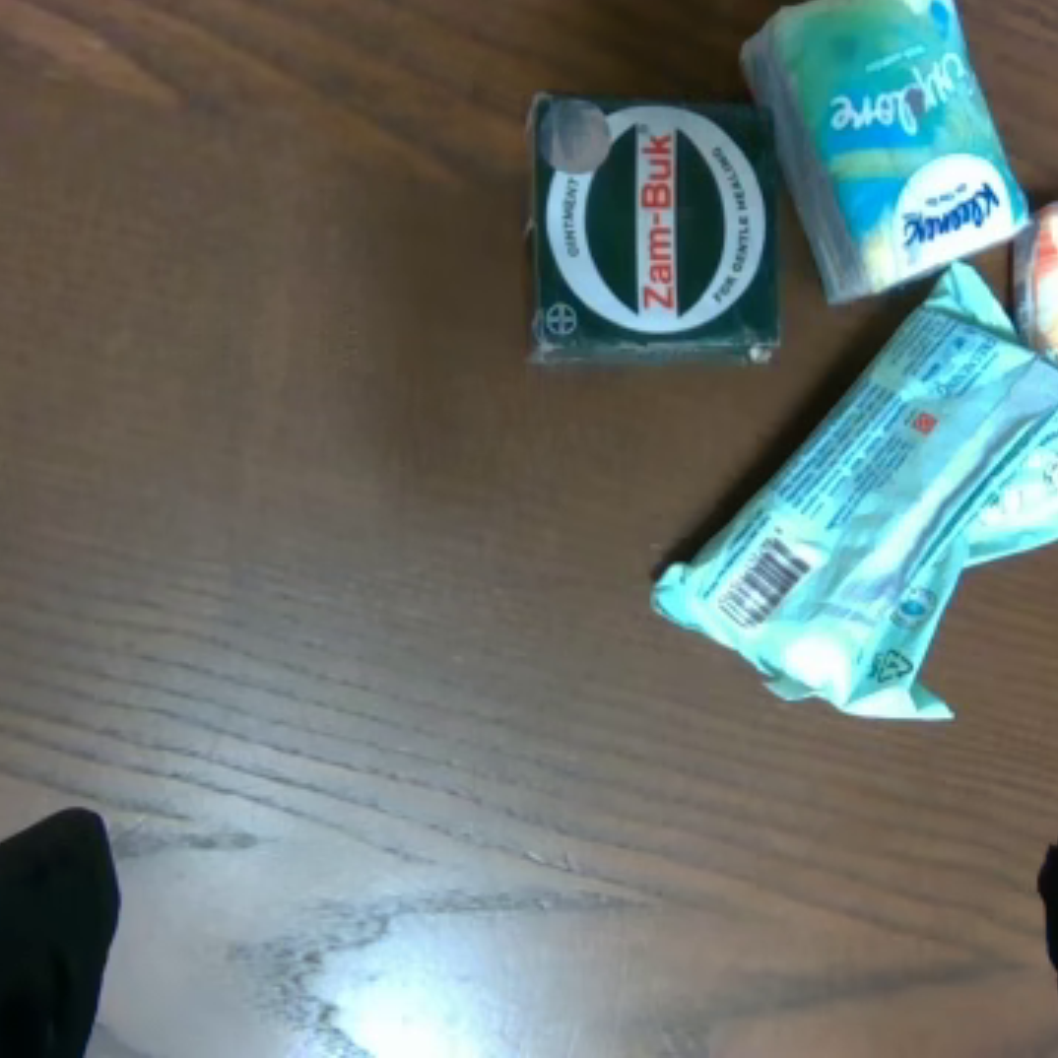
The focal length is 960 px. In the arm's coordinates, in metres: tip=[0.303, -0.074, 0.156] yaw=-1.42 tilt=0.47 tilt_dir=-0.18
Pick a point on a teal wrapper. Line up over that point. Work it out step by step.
Teal wrapper: pixel (964, 462)
Spot straight below the gripper: (470, 646)
Error right in the picture: about 0.121 m
Error up in the picture: about 0.049 m
Picture right, in the arm's axes = (cos(yaw), sin(yaw)) = (cos(-1.42), sin(-1.42)) = (0.150, -0.989)
Picture up, in the arm's axes = (-sin(yaw), cos(yaw)) = (0.989, 0.150)
Move = error right * picture right + error up * picture up = 0.121 * (0.150, -0.989) + 0.049 * (0.989, 0.150) = (0.067, -0.112) m
Goal = tip + move = (0.303, -0.074) + (0.067, -0.112) = (0.370, -0.186) m
Length of the move = sqrt(0.067^2 + (-0.112)^2) = 0.131 m
Already lined up (within 0.02 m)? 0.131 >= 0.02, so no
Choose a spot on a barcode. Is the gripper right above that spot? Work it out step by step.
Barcode: pixel (781, 568)
Spot straight below the gripper: (470, 646)
Error right in the picture: about 0.076 m
Error up in the picture: about 0.022 m
Picture right, in the arm's axes = (cos(yaw), sin(yaw)) = (cos(-1.42), sin(-1.42)) = (0.150, -0.989)
Picture up, in the arm's axes = (-sin(yaw), cos(yaw)) = (0.989, 0.150)
Move = error right * picture right + error up * picture up = 0.076 * (0.150, -0.989) + 0.022 * (0.989, 0.150) = (0.033, -0.072) m
Goal = tip + move = (0.303, -0.074) + (0.033, -0.072) = (0.336, -0.146) m
Length of the move = sqrt(0.033^2 + (-0.072)^2) = 0.079 m
Lined up (within 0.02 m)? 0.079 >= 0.02, so no
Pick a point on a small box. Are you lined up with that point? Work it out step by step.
Small box: pixel (657, 169)
Spot straight below the gripper: (470, 646)
Error right in the picture: about 0.043 m
Error up in the picture: about 0.121 m
Picture right, in the arm's axes = (cos(yaw), sin(yaw)) = (cos(-1.42), sin(-1.42)) = (0.150, -0.989)
Picture up, in the arm's axes = (-sin(yaw), cos(yaw)) = (0.989, 0.150)
Move = error right * picture right + error up * picture up = 0.043 * (0.150, -0.989) + 0.121 * (0.989, 0.150) = (0.126, -0.024) m
Goal = tip + move = (0.303, -0.074) + (0.126, -0.024) = (0.429, -0.098) m
Length of the move = sqrt(0.126^2 + (-0.024)^2) = 0.128 m
Lined up (within 0.02 m)? 0.128 >= 0.02, so no
